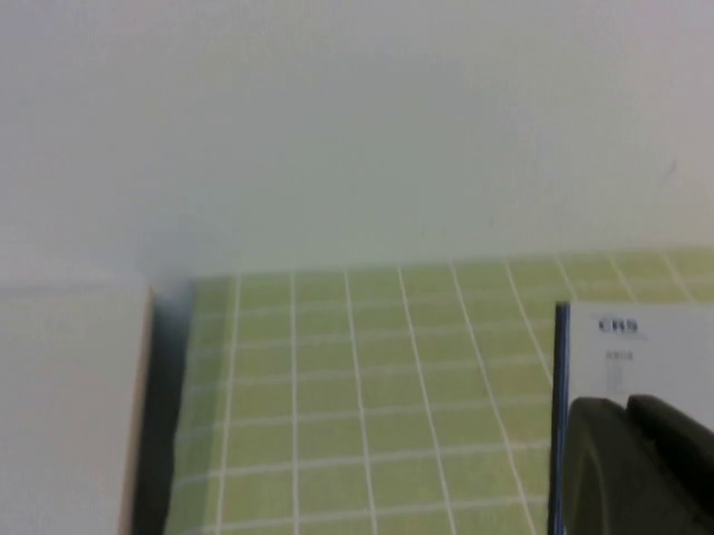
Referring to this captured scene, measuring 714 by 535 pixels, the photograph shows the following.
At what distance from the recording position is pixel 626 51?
1.681 ft

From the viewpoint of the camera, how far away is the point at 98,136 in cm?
52.0

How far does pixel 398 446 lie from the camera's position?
0.479 m

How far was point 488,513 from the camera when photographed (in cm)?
44.0

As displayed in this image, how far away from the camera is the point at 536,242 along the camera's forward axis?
63.6cm

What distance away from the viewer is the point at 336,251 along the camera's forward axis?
24.44 inches

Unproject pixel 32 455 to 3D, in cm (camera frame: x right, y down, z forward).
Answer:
(-22.6, 12.7, 48.1)

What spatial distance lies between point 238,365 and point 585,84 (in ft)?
1.152

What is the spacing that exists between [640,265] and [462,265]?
0.544 feet

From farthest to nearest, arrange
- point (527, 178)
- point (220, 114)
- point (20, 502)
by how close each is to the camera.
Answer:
1. point (527, 178)
2. point (220, 114)
3. point (20, 502)

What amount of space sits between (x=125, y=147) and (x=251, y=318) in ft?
0.567

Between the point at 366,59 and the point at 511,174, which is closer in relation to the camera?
the point at 366,59

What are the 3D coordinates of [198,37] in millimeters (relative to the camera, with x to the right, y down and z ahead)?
(-109, -168, 476)

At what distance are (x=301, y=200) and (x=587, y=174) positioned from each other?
9.77 inches

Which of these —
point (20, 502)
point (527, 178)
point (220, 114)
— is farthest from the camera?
point (527, 178)

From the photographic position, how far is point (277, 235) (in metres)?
0.601

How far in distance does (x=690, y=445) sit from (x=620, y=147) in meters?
0.528

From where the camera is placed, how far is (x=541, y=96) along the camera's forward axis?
532 millimetres

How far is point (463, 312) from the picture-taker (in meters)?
0.586

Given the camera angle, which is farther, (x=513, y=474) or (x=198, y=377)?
(x=198, y=377)

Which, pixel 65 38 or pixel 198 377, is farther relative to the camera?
pixel 198 377

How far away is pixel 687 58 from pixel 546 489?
0.342 metres

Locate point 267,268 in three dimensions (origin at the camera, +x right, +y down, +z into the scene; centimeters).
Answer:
(-8.0, -0.8, 62.7)
